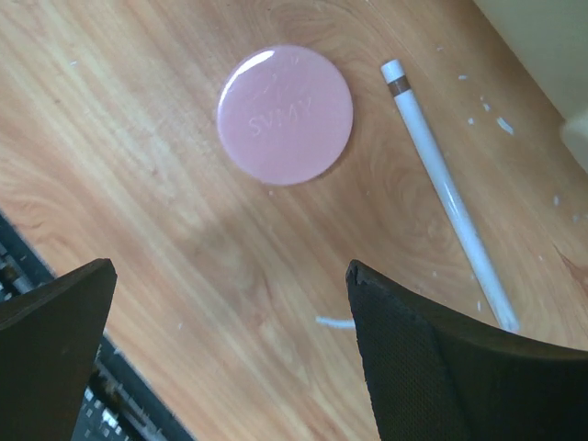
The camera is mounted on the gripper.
the pink round disc near (285, 114) range from camera (cm): 15.7
measured fingertip distance to the white stick near (448, 193) (cm): 10.0
end effector lateral offset to the pink round disc near (285, 114) (cm; use signs: + is right): 2.3
